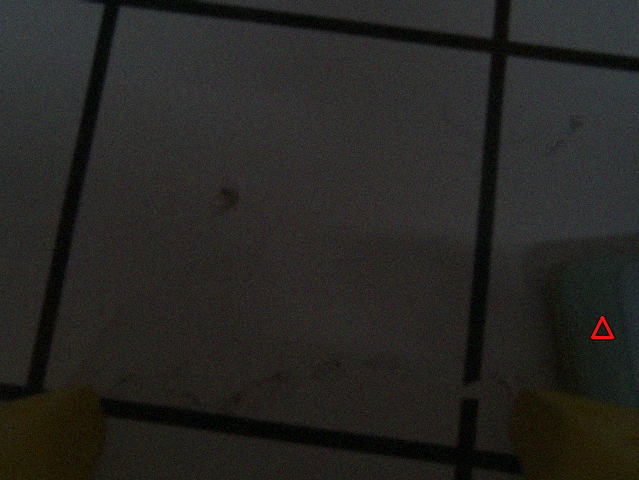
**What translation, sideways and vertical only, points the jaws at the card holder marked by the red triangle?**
68 mm right and 15 mm up.

